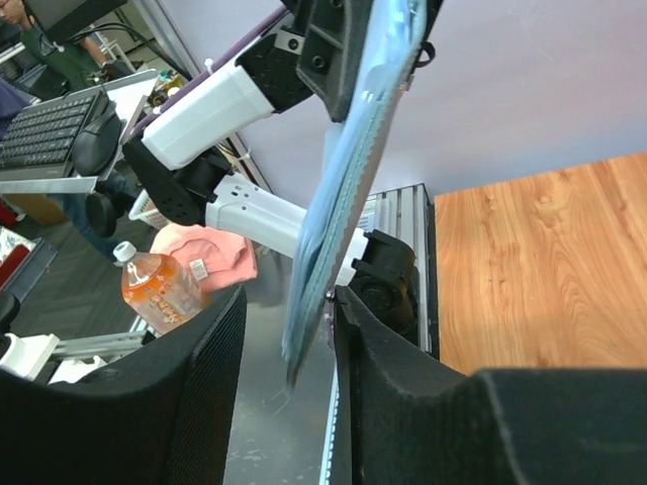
How much distance separates the camera from the spot at pixel column 646, row 209?
[A] 23.3 inches [B] 37.2 inches [C] 9.1 inches [D] 14.6 inches
-> A
How far from the spot at pixel column 437, row 224 is the spot at pixel column 197, row 295?
[A] 16.7 inches [B] 9.6 inches
-> A
distance camera the spot at pixel column 510, row 349
[A] 33.4 inches [B] 20.8 inches [C] 53.5 inches [D] 13.0 inches
-> B
Can you tell me which is farther away, the spot at pixel column 217, row 394 or the spot at pixel column 288, row 141?
[A] the spot at pixel column 217, row 394 [B] the spot at pixel column 288, row 141
-> B
Does the spot at pixel column 197, row 295 sit beyond the 50 inches mark from the camera?
[A] No [B] Yes
-> A
How far back from the lens is the spot at pixel column 101, row 315?
[A] 47.0 inches [B] 188.4 inches [C] 94.1 inches
-> C
